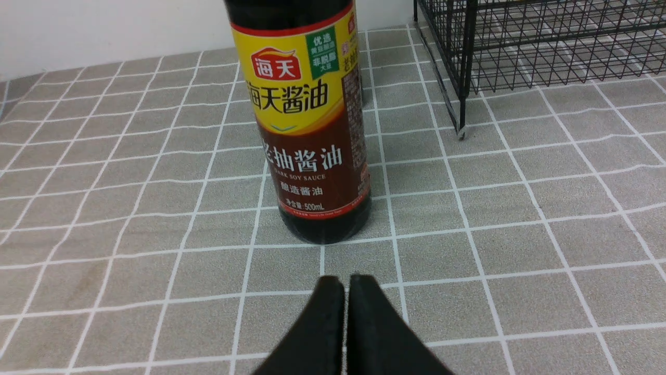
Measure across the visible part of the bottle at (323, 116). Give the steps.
Actual span ≈ 5.8 cm
Edges: (257, 124), (361, 112)
Apparent span = √((361 − 257)² + (124 − 112)²) = 105 px
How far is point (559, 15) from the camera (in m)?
0.501
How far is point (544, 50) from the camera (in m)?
0.472
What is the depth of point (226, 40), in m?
0.562
